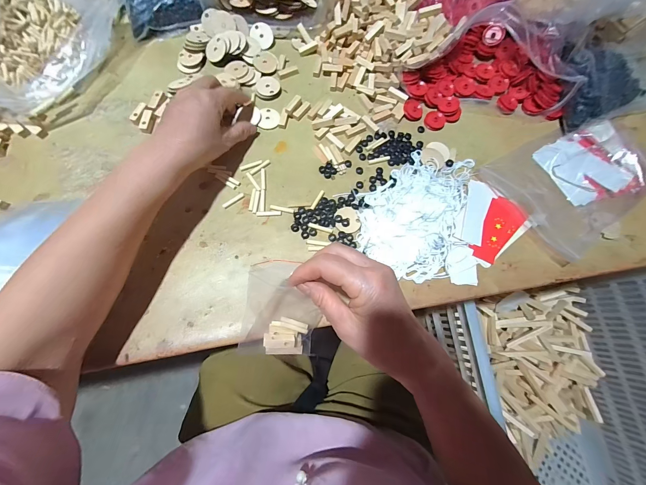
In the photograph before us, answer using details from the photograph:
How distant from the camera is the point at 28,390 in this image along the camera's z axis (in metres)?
0.206

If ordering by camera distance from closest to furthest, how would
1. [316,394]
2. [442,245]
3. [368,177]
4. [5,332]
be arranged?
1. [5,332]
2. [442,245]
3. [368,177]
4. [316,394]

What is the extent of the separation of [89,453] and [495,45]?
142.8cm

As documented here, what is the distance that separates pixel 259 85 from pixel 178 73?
0.123m

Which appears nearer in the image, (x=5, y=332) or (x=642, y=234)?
(x=5, y=332)

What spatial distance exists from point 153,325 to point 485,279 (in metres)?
0.381

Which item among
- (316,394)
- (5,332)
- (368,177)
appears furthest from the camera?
(316,394)

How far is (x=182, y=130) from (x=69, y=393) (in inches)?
10.30

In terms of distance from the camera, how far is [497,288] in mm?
324

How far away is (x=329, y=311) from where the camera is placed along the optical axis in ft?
0.766

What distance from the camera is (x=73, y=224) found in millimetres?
244

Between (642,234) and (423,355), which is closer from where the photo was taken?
(423,355)

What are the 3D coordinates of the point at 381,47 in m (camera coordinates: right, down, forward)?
(0.083, -0.276, 0.394)

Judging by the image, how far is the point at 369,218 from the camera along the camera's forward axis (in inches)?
13.56

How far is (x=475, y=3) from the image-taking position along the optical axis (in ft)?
1.319

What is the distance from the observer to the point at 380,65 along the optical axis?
0.400 metres

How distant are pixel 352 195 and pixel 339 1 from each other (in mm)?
293

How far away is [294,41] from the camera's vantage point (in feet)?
1.413

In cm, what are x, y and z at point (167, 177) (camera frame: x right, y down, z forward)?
(-15.7, -6.5, 28.1)

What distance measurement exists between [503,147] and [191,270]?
444mm

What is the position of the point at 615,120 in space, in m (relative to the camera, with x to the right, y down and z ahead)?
(0.408, -0.170, 0.388)

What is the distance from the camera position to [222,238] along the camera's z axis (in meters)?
0.339
